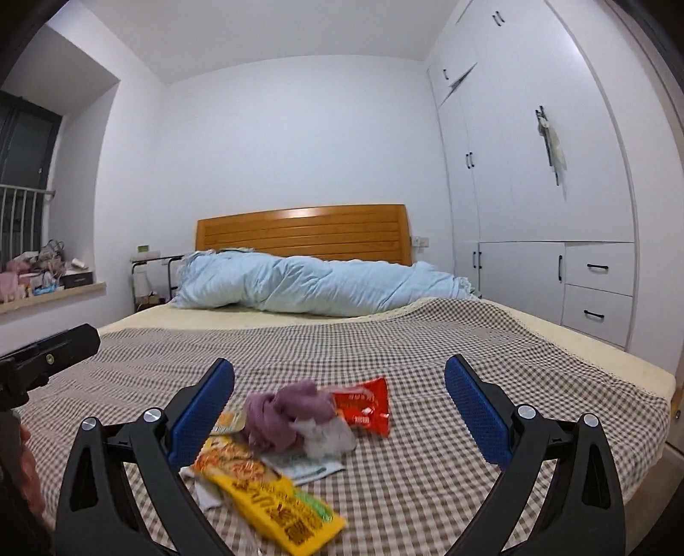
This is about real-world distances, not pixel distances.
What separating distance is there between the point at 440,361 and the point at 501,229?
1337mm

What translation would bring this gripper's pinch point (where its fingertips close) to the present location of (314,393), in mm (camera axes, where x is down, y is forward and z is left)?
(89, 155, 30)

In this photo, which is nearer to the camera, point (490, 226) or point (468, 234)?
point (490, 226)

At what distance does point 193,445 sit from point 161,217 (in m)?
2.603

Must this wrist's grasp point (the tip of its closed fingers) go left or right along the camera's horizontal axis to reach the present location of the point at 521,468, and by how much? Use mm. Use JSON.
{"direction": "right", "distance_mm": 45}

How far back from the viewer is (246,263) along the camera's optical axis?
4.010 ft

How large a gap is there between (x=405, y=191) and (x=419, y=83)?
4.137 ft

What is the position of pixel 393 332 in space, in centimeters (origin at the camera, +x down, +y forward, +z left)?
(14.2, 76.3, -15.7)

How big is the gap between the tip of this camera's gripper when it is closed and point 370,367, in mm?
420

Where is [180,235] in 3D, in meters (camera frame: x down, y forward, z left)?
(-0.431, 2.030, 1.433)

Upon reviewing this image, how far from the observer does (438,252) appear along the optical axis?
2178 millimetres

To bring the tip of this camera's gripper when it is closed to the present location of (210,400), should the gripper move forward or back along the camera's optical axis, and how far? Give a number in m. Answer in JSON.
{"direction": "back", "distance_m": 0.044}

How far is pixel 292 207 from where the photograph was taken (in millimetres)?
2084

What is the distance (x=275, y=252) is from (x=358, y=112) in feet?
4.849

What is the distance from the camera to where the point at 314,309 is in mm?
985

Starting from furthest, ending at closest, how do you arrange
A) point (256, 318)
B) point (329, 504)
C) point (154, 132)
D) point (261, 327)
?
point (154, 132), point (256, 318), point (261, 327), point (329, 504)

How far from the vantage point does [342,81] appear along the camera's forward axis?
1.997 m

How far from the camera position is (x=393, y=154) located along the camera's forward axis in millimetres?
2084

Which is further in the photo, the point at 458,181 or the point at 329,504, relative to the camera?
the point at 458,181

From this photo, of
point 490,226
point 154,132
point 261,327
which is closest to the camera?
point 261,327

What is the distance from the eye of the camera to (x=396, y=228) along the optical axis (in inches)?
81.78

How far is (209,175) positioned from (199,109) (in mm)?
828

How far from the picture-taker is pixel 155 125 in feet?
6.159

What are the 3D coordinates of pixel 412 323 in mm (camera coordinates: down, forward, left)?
(129, 821, -233)

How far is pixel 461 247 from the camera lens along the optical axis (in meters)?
2.027

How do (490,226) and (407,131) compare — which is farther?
(407,131)

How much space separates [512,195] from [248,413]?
166.2 cm
